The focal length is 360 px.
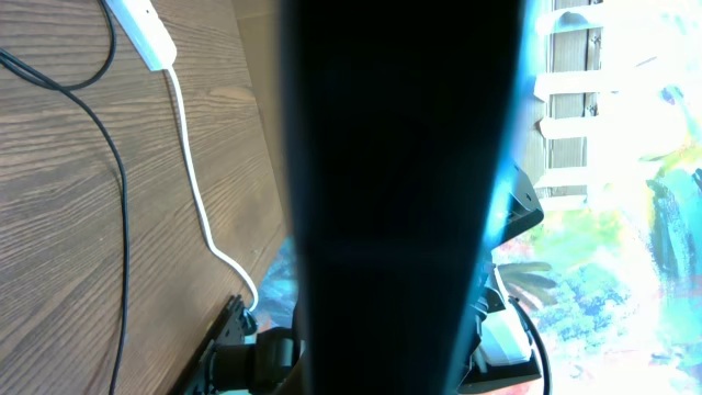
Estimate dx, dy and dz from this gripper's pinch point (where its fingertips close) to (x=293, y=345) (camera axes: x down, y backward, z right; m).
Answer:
(0.169, -0.395, -0.080)

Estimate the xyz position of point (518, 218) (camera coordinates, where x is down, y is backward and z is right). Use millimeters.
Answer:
(14, -245, 115)

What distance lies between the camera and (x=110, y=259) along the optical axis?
40.3 cm

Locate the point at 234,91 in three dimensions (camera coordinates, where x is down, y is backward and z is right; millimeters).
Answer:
(-242, -807, -267)

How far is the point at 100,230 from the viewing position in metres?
0.395

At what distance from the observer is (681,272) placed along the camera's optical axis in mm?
1053

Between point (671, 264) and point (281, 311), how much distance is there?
3.908ft

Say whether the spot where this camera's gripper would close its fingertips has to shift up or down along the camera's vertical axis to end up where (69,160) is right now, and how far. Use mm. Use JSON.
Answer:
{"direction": "up", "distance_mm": 73}

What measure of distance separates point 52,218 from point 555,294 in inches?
48.97

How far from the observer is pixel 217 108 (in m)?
0.716

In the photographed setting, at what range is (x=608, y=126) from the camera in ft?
3.026

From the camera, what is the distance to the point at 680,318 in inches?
43.31

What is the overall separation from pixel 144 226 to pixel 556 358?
51.65 inches

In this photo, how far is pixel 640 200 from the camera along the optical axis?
986 mm

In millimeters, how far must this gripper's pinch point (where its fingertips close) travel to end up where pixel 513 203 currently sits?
179

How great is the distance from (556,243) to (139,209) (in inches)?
42.17

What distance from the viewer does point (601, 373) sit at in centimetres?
119.1

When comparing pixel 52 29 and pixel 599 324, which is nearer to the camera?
pixel 52 29

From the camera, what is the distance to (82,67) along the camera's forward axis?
400 mm

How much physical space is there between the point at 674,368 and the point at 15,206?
5.526 feet

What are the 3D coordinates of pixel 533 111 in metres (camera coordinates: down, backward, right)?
(-0.226, -0.924, 0.474)

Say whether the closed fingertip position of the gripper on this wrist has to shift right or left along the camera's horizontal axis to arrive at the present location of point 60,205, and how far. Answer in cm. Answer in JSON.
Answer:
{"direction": "left", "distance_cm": 28.9}

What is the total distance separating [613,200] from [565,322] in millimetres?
426

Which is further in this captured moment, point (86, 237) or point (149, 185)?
point (149, 185)

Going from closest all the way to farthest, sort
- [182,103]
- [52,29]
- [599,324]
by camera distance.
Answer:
[52,29] < [182,103] < [599,324]

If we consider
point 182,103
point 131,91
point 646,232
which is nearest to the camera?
point 131,91

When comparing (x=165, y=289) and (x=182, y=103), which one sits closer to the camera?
(x=165, y=289)
